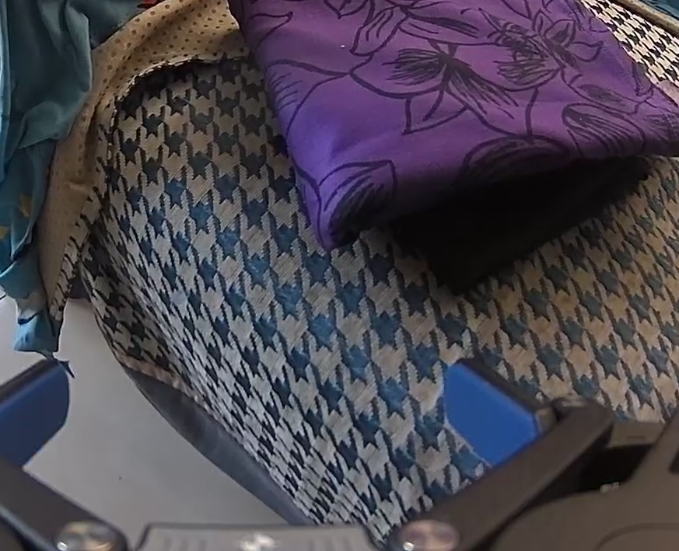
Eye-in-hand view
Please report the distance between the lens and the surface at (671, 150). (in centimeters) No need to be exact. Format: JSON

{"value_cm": 30}

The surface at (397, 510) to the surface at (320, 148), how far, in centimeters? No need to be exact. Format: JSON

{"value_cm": 18}

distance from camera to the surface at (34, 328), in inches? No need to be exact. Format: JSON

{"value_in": 18}

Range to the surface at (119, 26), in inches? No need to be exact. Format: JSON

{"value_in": 14}

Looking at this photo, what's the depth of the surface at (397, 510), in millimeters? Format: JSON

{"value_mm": 278}

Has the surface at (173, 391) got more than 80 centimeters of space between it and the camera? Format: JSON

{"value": false}

